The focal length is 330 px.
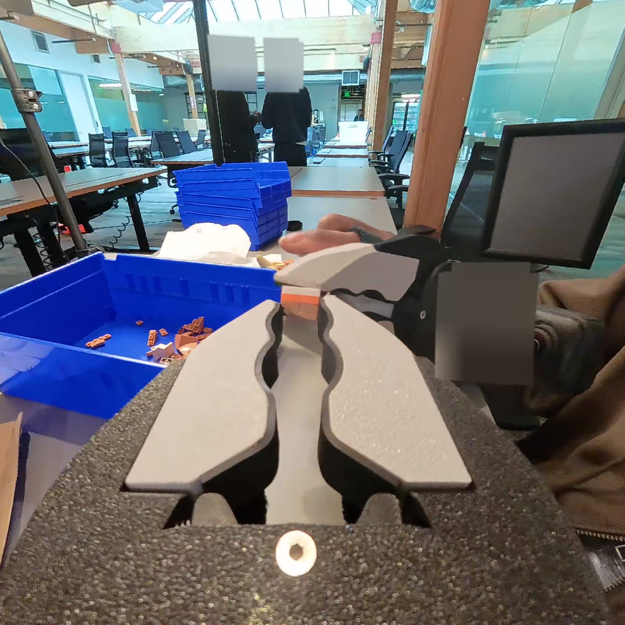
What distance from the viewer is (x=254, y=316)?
113mm

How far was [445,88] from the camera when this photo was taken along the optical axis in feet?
4.973

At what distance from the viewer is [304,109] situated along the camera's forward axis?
305.5 cm

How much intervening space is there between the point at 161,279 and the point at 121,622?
0.479 m

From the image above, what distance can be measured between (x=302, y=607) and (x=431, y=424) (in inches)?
1.77

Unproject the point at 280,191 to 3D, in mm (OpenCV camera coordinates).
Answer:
(-102, -373, 1043)

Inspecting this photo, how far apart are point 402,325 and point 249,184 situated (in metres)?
0.829

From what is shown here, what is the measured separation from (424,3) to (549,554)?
6848 mm

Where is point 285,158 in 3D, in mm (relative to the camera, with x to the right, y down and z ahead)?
(-271, -1470, 3235)

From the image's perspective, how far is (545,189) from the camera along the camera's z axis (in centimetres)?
80.8

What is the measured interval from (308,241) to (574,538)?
164 millimetres

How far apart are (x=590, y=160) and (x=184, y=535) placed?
99.5cm

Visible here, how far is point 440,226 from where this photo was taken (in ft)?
5.742

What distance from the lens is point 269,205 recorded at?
3.301 feet

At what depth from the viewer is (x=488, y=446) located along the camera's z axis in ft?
0.231

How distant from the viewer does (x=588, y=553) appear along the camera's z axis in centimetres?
24.9

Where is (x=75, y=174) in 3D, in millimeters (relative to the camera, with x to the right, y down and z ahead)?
(-1958, -1138, 2706)

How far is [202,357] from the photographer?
93 millimetres
